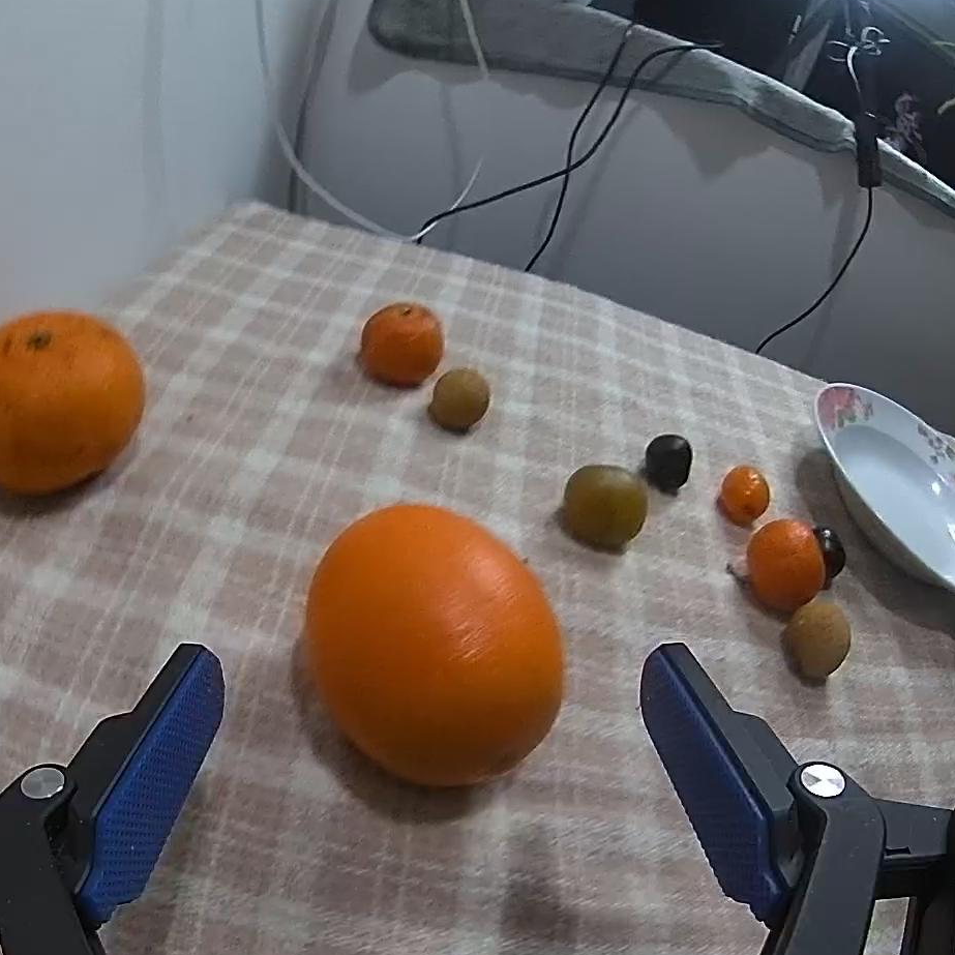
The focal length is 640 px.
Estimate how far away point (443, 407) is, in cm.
27.5
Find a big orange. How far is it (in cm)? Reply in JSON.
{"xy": [434, 642], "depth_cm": 13.6}
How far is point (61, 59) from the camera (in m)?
0.186
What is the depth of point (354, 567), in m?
0.152
